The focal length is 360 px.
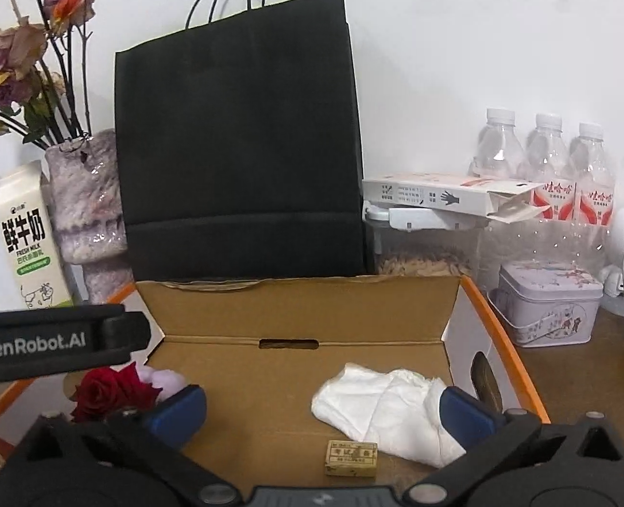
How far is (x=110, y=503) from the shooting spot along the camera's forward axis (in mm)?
42

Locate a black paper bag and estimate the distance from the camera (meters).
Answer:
(241,159), 0.310 meters

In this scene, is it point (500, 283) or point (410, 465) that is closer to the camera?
point (410, 465)

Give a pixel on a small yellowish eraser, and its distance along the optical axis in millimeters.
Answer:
(352, 458), 188 millimeters

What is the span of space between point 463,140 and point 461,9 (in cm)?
16.5

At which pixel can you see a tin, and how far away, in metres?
(547,307), 0.275 metres

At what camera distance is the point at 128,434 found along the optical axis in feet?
0.225

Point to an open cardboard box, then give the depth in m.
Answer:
(303, 303), 0.318 m

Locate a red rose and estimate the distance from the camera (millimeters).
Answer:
[111, 390], 170 millimeters

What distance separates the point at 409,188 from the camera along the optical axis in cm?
30.1

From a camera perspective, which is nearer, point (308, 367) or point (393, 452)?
point (393, 452)

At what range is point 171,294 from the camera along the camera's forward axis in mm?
337

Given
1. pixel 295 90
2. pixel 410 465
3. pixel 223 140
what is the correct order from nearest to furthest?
1. pixel 410 465
2. pixel 295 90
3. pixel 223 140

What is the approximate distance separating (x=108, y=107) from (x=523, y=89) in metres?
0.535

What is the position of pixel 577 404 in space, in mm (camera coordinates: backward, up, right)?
(-207, -111, 211)

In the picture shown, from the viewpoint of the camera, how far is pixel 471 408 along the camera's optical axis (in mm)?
97

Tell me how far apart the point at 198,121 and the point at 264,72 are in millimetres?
76

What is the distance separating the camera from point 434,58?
34.7 cm

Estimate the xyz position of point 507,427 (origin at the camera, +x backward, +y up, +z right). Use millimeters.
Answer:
(-71, -41, 48)

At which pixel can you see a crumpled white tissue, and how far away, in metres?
[391, 407], 0.227 metres

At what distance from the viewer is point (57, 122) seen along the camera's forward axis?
0.325 m

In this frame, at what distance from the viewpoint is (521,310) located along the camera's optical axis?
0.286 meters

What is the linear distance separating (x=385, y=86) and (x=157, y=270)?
0.320 metres
